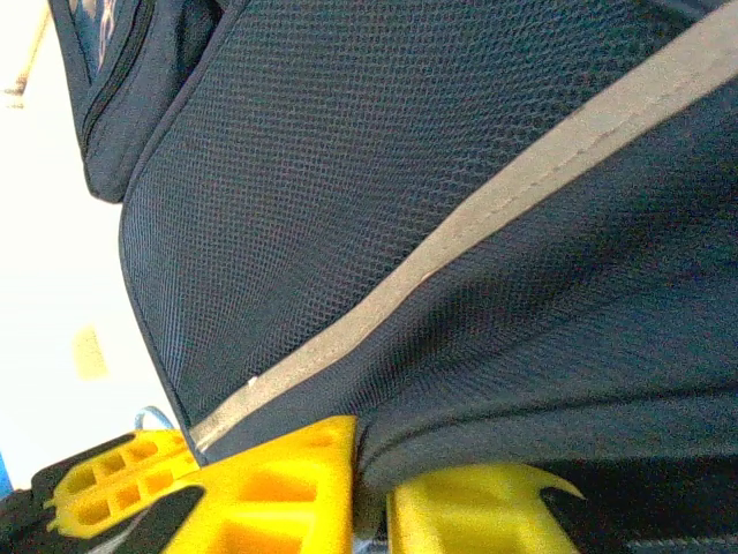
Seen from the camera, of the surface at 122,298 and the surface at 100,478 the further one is the surface at 122,298.
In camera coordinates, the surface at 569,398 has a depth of 6.2 centimeters.
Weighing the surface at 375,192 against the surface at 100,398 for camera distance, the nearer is the surface at 375,192.
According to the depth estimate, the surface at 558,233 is 8.3 centimeters from the camera.
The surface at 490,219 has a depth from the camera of 9.2 centimeters.
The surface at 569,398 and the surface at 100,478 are 19.8 centimeters apart.
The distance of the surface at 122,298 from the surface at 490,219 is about 53.3 centimeters.
